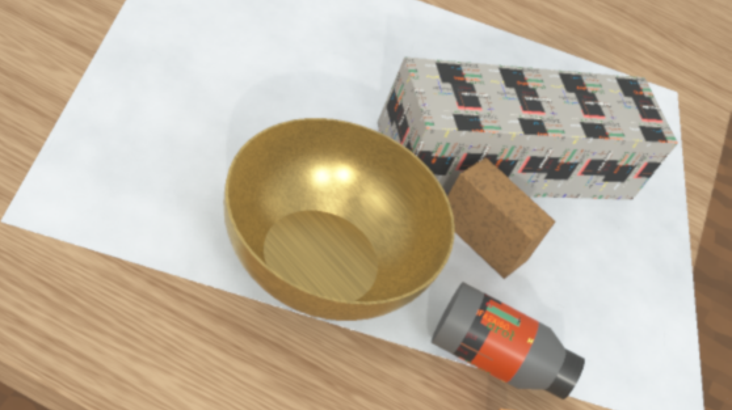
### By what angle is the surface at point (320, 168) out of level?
53 degrees

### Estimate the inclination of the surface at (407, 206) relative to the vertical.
31 degrees

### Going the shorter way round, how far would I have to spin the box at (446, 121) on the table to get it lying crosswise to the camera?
11 degrees

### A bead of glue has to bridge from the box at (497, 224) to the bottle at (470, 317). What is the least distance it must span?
2 inches

